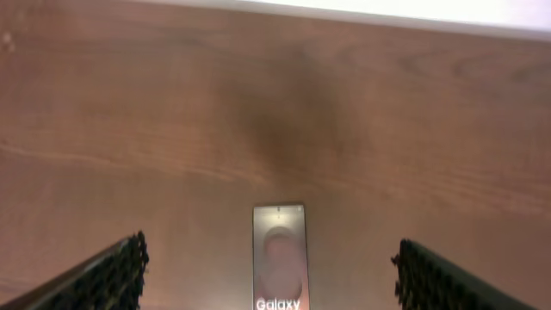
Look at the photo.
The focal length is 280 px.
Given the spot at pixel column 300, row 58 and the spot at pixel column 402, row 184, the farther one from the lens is the spot at pixel column 300, row 58.
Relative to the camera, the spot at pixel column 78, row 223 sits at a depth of 0.407 m.
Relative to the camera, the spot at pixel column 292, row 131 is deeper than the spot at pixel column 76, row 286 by 0.390 m.
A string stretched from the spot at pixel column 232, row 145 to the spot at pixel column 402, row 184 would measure 0.271 m.
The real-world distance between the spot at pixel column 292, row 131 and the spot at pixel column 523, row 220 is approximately 0.373 m.
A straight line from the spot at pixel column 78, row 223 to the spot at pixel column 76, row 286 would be 0.428 m long.
